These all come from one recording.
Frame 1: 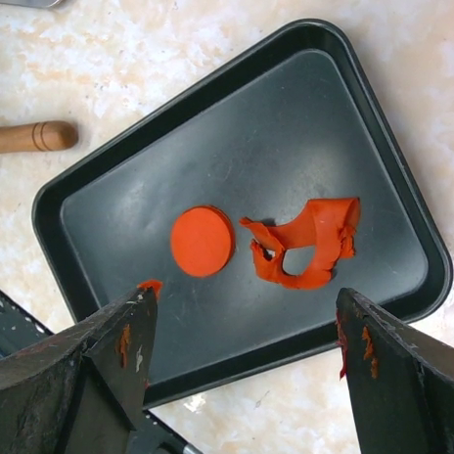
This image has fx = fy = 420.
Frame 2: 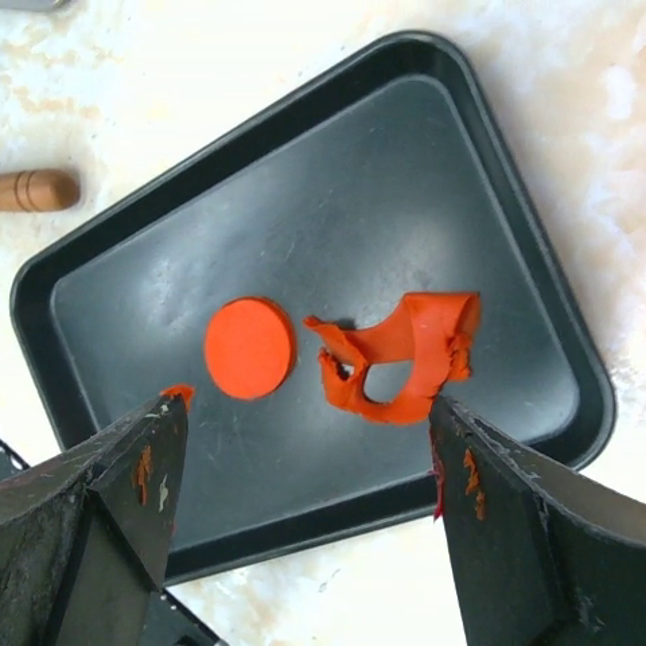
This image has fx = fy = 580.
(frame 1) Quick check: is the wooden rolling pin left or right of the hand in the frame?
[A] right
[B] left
[B] left
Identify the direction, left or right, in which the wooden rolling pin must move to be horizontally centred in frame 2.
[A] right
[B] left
[A] right
